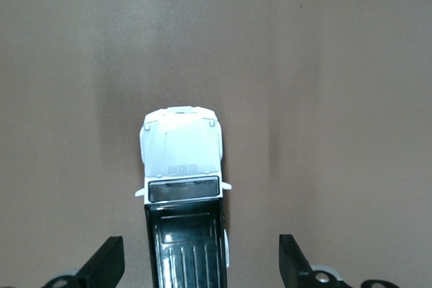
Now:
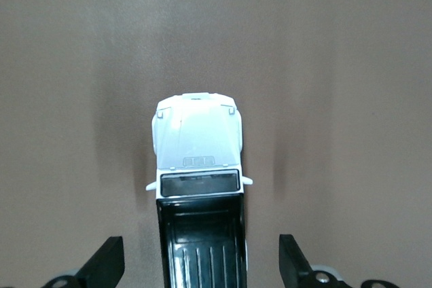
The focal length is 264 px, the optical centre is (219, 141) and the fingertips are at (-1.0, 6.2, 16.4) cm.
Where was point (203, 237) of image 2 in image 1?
[187, 237]
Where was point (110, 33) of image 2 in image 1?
[100, 51]
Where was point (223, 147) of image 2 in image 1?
[204, 156]
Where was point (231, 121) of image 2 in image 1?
[211, 132]
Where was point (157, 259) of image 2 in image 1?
[146, 258]
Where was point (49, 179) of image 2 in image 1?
[43, 187]
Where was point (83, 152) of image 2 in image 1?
[75, 161]
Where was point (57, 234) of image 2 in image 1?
[51, 237]
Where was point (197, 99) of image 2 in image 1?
[181, 113]
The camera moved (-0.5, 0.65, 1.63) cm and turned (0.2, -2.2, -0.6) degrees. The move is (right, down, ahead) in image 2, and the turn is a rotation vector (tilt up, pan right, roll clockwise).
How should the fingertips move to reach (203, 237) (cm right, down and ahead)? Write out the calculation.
Same point in image 1: (187, 237)
Lens distortion: small
With the camera's turn undone = (187, 237) rotated by (-0.2, 2.2, 0.6) degrees = (196, 237)
Disparity in x = 196 - 203 = -7 px, too small to triangulate
Estimated depth ≈ 13.2 cm
Right of the camera = (x - centre x) · depth / focal length = (203 - 219) · 13.2 / 264 = -0.8 cm
Down from the camera = (y - centre y) · depth / focal length = (237 - 141) · 13.2 / 264 = 4.8 cm
Offset = (right, down, depth) - fingertips = (-0.8, 4.8, 13.2) - (-1.0, 6.2, 16.4) = (0.2, -1.4, -3.2) cm
Would closing now pinch that exact spot? maybe
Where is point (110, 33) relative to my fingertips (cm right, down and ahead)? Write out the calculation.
Same point in image 1: (100, 51)
Lens distortion: small
With the camera's turn undone = (100, 51) rotated by (-0.2, 2.2, 0.6) degrees = (113, 52)
Disparity in y = 52 - 33 = 19 px
Pixels from centre = 52 - 141 = -89 px
Depth = (focal length · move down - pixels from centre · move ahead) / disparity = (264 · 0.65 - (-89) · 1.63) / 19 = (171.6 - (-145.07)) / 19 = 316.67 / 19 = 16.7 cm
Right of the camera = (x - centre x) · depth / focal length = (110 - 219) · 16.7 / 264 = -6.9 cm
Down from the camera = (y - centre y) · depth / focal length = (33 - 141) · 16.7 / 264 = -6.8 cm
Offset = (right, down, depth) - fingertips = (-6.9, -6.8, 16.7) - (-1.0, 6.2, 16.4) = (-5.9, -13.0, 0.3) cm
Would closing now pinch that exact spot? no
